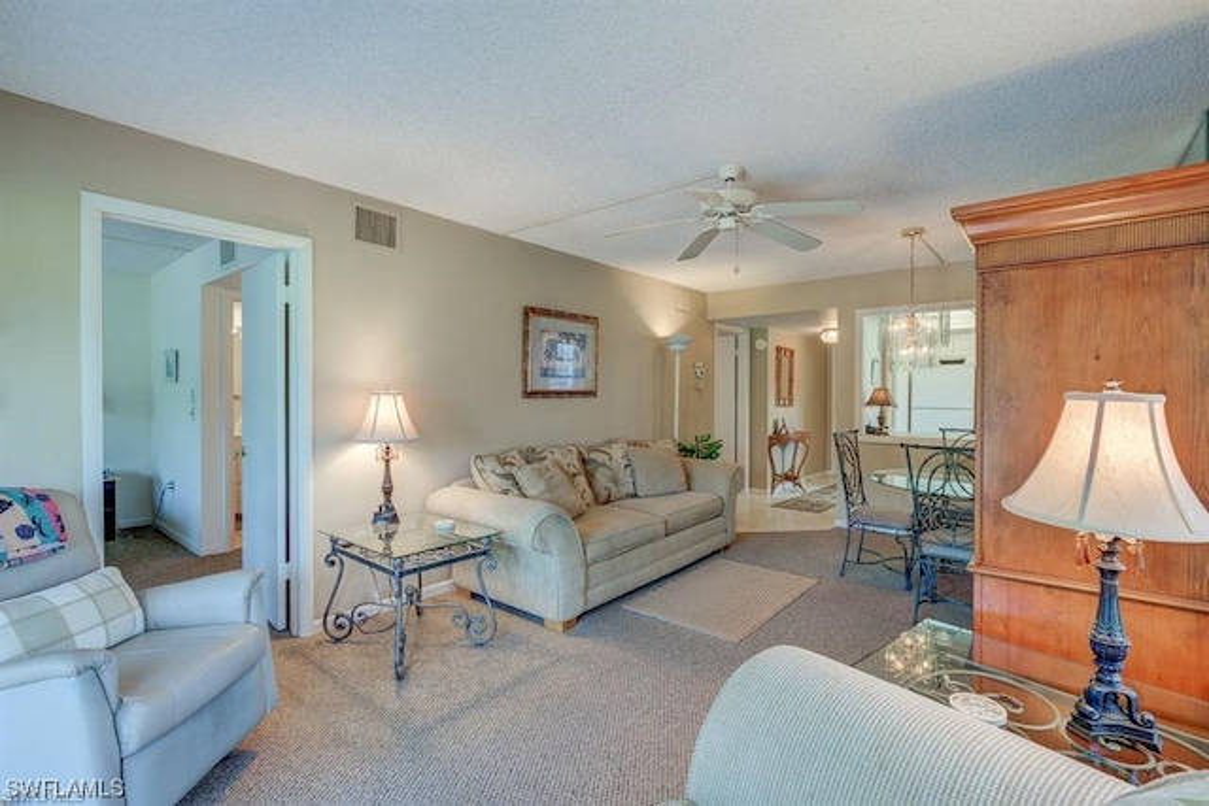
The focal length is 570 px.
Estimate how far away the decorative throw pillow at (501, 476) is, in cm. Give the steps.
Edges: (470, 463), (524, 463)
Actual span ~ 34.9 cm
Span in pixels = 524 - 470 = 54 px
Depth = focal length * actual span / span in pixels = 570 * 34.9 / 54 = 368.4 cm
